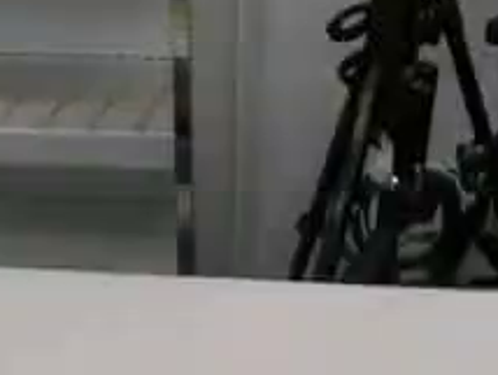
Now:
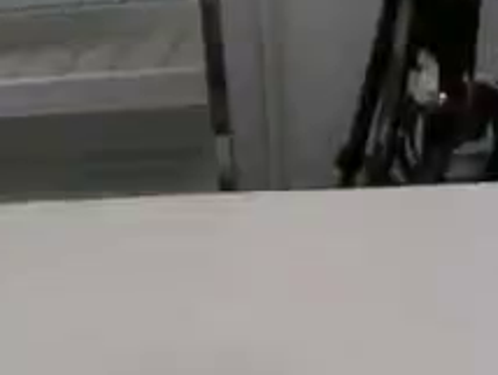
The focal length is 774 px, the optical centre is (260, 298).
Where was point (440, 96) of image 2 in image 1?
[393, 180]
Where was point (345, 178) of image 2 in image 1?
[304, 242]
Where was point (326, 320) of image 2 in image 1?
out of view
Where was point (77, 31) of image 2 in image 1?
[61, 83]
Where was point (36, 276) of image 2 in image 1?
out of view
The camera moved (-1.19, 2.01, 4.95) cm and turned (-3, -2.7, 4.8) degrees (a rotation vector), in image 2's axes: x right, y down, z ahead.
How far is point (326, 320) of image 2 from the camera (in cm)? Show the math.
Same point in image 1: out of view, so can't triangulate
Depth by eye: about 29.1 cm
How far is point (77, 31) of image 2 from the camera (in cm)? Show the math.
Same point in image 1: (61, 83)
Lens distortion: small
With the camera's turn undone = (61, 83) rotated by (3, 2.7, -4.8) degrees = (78, 58)
Parallax in y = 58 - 31 = 27 px
Pixels from centre = 58 - 298 = -240 px
Depth = (focal length * move down - pixels from centre * move ahead) / parallax = (774 * 2.01 - (-240) * 4.95) / 27 = (1555.74 - (-1188)) / 27 = 2743.74 / 27 = 101.6 cm
